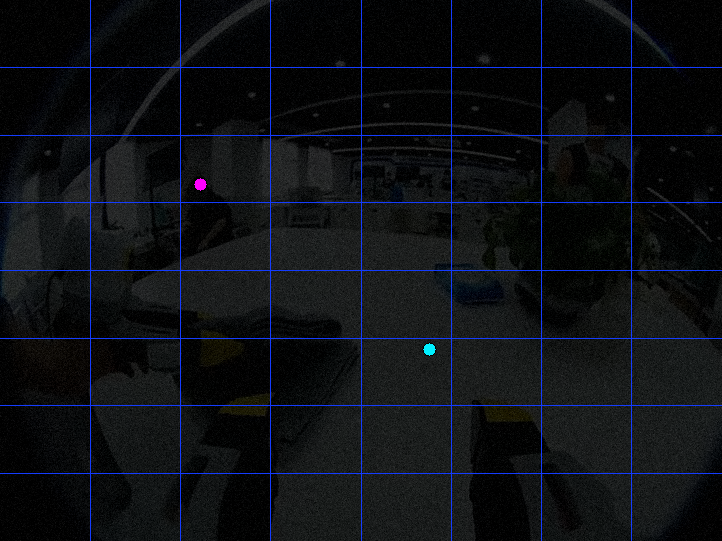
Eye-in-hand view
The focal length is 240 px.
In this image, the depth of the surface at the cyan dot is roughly 324 mm.
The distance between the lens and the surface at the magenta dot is 1631 mm.
